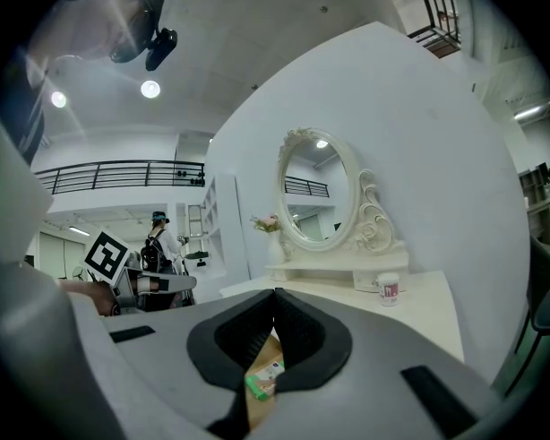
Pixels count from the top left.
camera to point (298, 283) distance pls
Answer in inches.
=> 24.7
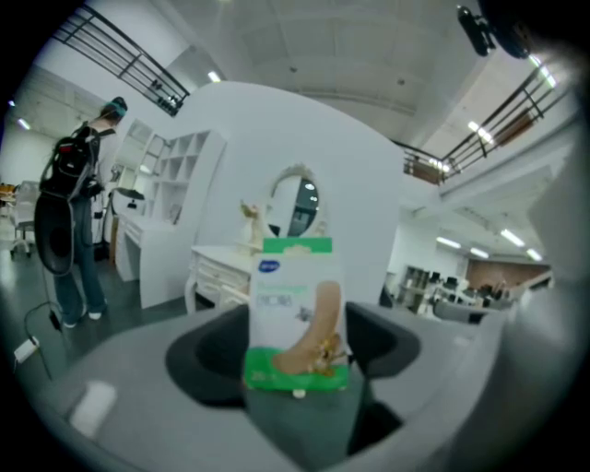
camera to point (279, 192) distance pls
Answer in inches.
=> 46.0
